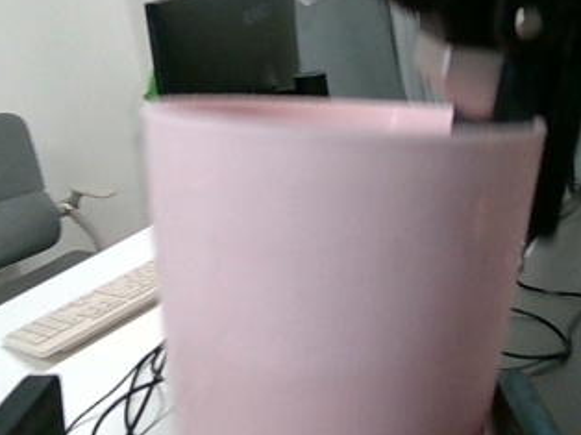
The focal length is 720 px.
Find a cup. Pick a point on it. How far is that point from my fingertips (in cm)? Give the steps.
Where the fingertips would meet: at (277, 417), depth ≈ 16.4 cm
Cup: at (335, 306), depth ≈ 10.5 cm
Forward = object depth - fingertip depth = 10.5 - 16.4 = -5.9 cm
Right of the fingertips ≈ 1.2 cm
Down from the fingertips ≈ -3.9 cm
Total distance = sqrt(forward^2 + right^2 + down^2) = sqrt((-5.9)^2 + 1.2^2 + (-3.9)^2) = 7.2 cm
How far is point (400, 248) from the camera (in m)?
0.103
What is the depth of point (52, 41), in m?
2.404
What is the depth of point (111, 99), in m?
2.612
